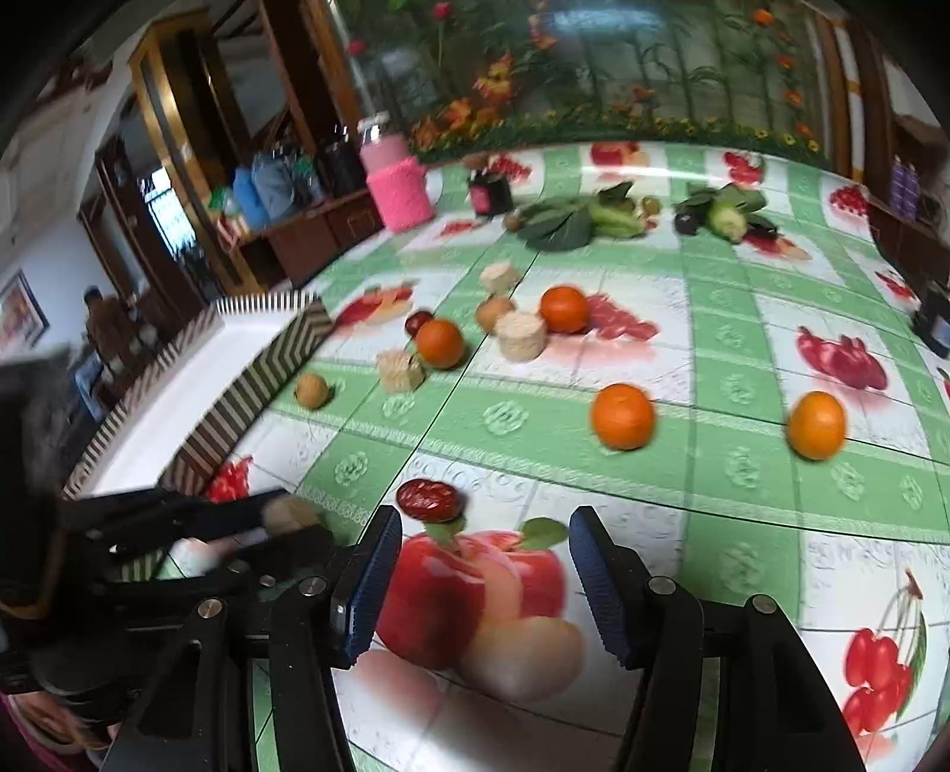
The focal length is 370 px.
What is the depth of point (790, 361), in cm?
16.8
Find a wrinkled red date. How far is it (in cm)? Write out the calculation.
Position in the image: (423, 499)
Edge pixels: (428, 480), (428, 522)
Size in pixels = 522 - 480 = 42 px
Real size: about 1.8 cm
Depth = focal length * real size / size in pixels = 370 * 1.8 / 42 = 15.9 cm
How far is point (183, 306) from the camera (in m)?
2.588
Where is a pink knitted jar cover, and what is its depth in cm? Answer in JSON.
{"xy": [397, 189], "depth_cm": 43.4}
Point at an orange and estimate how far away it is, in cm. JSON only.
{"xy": [621, 411], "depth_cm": 15.1}
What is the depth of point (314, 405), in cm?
23.5
